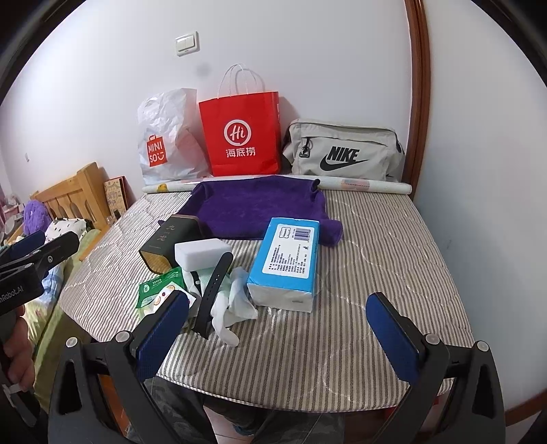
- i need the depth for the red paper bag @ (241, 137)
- 58.5 cm
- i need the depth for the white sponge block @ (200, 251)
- 28.8 cm
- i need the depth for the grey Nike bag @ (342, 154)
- 55.0 cm
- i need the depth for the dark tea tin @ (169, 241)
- 34.5 cm
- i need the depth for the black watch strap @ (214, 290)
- 27.9 cm
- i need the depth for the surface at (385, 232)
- 43.2 cm
